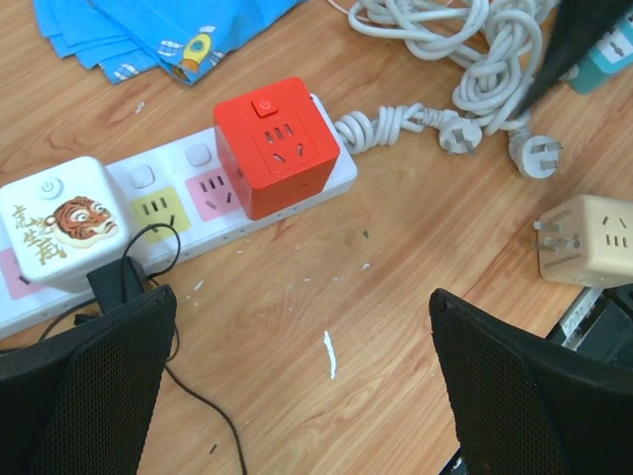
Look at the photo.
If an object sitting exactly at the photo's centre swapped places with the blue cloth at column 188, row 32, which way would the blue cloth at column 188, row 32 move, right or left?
right
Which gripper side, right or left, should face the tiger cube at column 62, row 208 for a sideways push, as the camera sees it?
left
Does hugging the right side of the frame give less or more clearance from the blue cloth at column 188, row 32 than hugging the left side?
more
